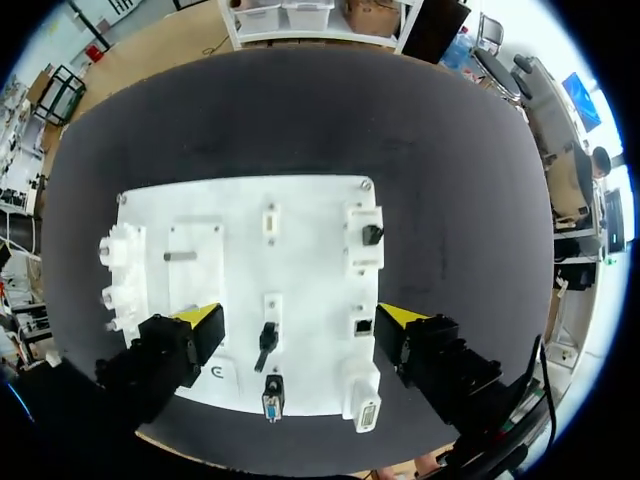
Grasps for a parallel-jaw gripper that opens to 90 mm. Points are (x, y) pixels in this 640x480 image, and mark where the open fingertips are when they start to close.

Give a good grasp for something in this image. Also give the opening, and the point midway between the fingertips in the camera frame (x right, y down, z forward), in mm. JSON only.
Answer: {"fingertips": [[362, 201], [370, 273]], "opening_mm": 57, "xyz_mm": [45, 3, 160]}

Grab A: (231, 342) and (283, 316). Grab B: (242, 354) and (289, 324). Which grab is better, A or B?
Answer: B

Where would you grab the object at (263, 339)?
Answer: [[247, 340], [290, 341]]

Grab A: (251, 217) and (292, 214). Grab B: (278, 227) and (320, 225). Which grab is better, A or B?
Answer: A

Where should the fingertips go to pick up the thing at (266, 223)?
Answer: [[253, 220], [291, 219]]

